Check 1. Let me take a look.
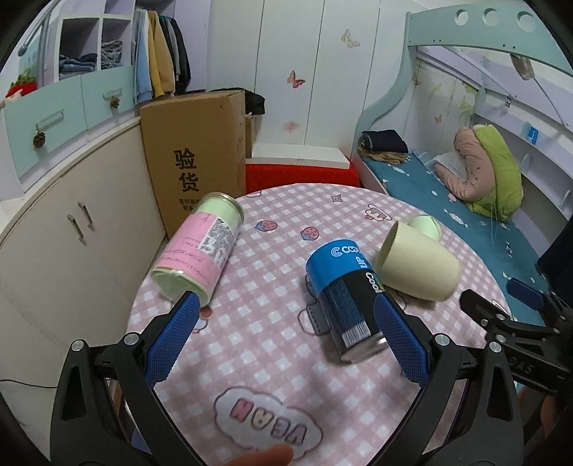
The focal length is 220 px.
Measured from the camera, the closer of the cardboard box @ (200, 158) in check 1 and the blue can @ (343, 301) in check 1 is the blue can.
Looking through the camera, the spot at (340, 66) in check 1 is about 118.8 centimetres away.
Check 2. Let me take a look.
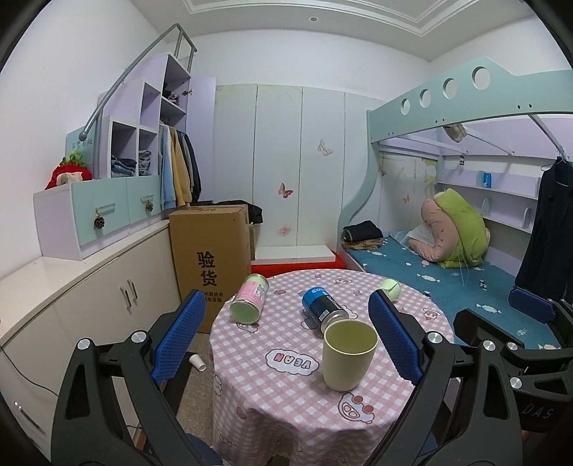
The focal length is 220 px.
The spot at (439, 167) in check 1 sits 128.8 centimetres from the camera.
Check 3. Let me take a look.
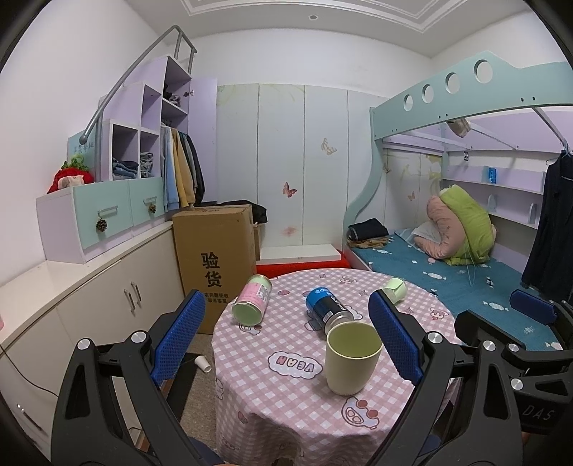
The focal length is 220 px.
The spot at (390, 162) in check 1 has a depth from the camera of 135.8 centimetres.
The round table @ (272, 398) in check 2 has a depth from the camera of 26.6 centimetres.
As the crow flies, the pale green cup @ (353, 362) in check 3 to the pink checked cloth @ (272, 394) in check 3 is 14.5 centimetres.
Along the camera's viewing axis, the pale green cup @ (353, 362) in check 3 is 22.7 centimetres out.
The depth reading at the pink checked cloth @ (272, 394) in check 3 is 27.1 centimetres.
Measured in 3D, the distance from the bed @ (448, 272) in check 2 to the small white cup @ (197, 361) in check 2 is 176.4 centimetres.
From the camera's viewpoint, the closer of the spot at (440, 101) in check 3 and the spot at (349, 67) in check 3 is the spot at (440, 101) in check 3.
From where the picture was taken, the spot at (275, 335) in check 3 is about 42.2 centimetres away.
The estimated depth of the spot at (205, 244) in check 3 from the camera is 119.2 centimetres.
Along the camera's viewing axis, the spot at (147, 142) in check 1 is 80.4 centimetres out.
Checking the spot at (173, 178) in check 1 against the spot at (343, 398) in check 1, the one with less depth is the spot at (343, 398) in check 1.
